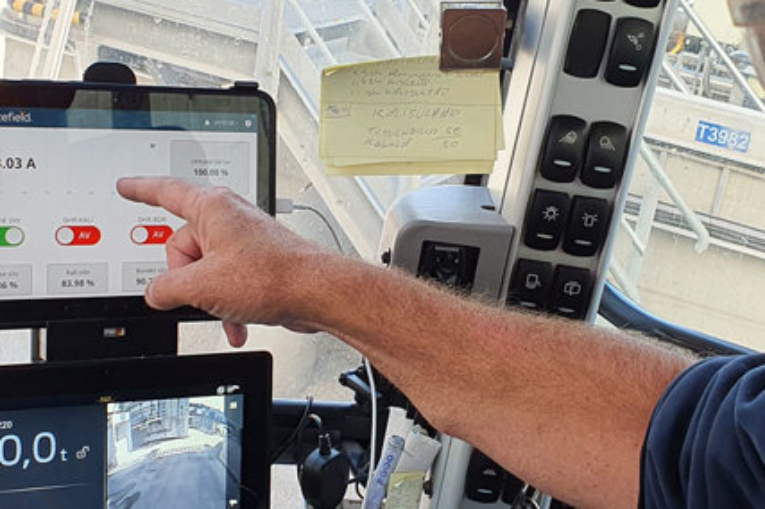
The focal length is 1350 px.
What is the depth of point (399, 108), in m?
1.496
